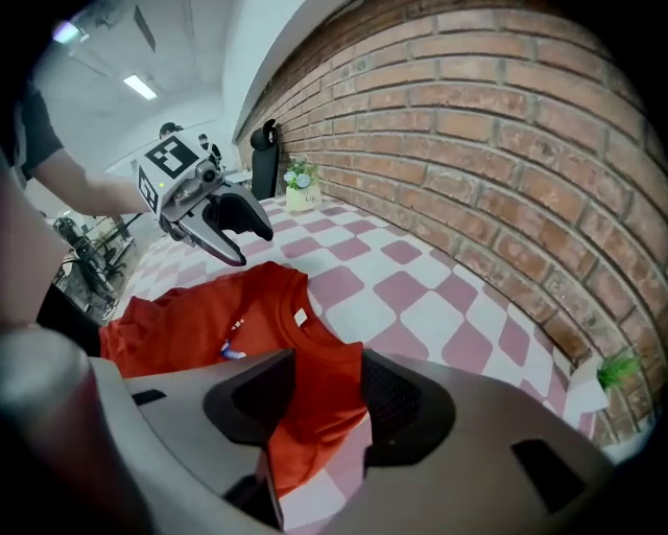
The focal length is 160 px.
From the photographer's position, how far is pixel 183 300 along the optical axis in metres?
0.214

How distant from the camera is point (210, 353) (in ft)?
0.540

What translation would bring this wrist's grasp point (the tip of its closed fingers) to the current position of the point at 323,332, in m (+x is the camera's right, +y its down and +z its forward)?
(-0.001, 0.024, 0.088)

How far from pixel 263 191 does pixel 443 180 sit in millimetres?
1016

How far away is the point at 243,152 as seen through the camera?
2.281 m

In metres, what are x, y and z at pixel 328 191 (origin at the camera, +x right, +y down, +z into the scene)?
(-0.004, -0.343, 0.624)

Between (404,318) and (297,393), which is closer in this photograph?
(297,393)

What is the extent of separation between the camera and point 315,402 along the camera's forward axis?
0.445 feet

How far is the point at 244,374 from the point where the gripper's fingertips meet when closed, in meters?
0.058

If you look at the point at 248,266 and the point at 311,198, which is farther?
the point at 311,198

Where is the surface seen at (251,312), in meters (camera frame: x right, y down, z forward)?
(-0.114, 0.058, 0.213)

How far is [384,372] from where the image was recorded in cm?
6.8

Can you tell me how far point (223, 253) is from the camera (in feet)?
0.548

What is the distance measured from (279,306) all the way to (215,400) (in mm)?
186

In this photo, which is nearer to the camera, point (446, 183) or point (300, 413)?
point (300, 413)

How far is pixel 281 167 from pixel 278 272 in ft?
3.483

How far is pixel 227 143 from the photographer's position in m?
2.844

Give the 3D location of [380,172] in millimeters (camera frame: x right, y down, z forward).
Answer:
(139, -271, 376)

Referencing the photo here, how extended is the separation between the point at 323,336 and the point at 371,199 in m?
0.420

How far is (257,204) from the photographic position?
0.707 ft

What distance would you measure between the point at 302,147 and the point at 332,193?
325mm

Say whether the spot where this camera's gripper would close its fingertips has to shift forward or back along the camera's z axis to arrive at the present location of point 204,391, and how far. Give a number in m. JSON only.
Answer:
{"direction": "back", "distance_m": 0.066}

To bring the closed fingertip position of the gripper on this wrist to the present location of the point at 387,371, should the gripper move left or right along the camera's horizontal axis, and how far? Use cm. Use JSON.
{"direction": "right", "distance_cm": 3.5}

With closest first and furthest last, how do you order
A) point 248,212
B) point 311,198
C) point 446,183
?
point 248,212 → point 446,183 → point 311,198

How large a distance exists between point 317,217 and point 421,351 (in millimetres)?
424

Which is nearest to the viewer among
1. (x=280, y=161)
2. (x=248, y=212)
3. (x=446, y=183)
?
(x=248, y=212)

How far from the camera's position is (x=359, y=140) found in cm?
37.6
